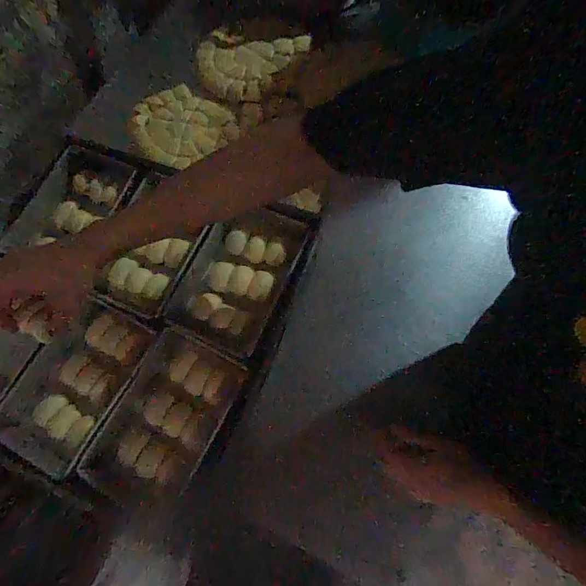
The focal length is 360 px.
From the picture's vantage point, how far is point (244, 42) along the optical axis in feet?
2.42

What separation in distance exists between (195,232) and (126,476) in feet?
1.25

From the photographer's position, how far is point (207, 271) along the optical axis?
541 mm

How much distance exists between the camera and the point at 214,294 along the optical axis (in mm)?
530

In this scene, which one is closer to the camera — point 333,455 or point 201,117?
point 333,455

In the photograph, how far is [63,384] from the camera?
506 mm

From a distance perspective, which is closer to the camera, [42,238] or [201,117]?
[42,238]

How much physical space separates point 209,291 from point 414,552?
1.31 meters

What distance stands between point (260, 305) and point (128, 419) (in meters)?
0.23

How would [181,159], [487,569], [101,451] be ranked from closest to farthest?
[101,451] → [181,159] → [487,569]

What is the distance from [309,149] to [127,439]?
1.693ft

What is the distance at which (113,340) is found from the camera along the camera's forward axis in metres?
0.53

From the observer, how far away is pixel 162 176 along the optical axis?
60.3 centimetres

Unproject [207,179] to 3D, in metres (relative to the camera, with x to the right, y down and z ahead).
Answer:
(-0.148, -0.197, 0.628)

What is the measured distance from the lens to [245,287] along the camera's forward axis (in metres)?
0.53

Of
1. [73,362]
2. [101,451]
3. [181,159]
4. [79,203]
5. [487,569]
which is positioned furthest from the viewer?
[487,569]

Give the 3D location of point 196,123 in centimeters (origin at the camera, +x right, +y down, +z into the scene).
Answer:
(-18.2, -31.9, 68.4)

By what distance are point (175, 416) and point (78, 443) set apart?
0.403ft

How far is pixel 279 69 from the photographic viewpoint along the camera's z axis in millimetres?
710

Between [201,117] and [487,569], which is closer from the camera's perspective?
[201,117]

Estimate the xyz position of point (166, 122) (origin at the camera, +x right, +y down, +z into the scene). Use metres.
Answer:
(-0.239, -0.322, 0.684)

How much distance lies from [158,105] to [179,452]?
62.7 centimetres

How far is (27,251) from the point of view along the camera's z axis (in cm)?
55.4
